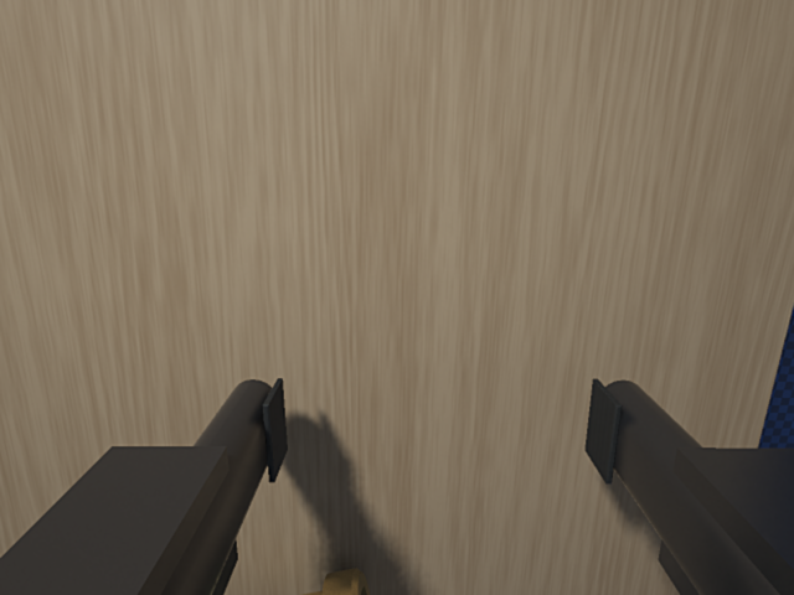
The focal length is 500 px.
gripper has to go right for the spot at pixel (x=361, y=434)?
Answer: no
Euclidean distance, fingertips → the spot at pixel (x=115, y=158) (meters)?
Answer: about 0.110m
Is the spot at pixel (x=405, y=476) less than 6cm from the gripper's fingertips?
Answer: yes
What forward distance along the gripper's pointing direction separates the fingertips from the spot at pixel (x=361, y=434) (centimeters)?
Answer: about 1.4cm
